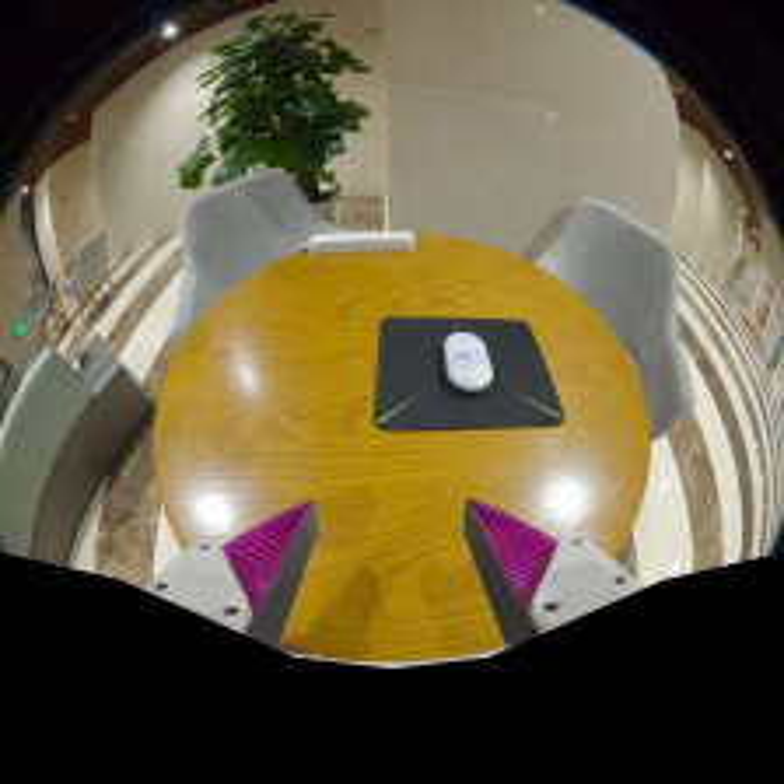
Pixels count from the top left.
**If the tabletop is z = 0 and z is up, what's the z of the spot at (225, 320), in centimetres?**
0.0

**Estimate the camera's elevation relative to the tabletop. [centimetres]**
31.8

